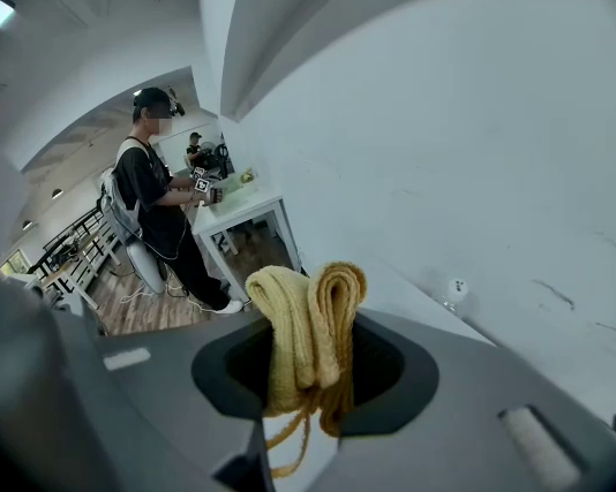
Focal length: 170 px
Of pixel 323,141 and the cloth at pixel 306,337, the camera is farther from pixel 323,141.
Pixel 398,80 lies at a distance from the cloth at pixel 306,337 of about 0.336m.
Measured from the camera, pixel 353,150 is 0.345m away.
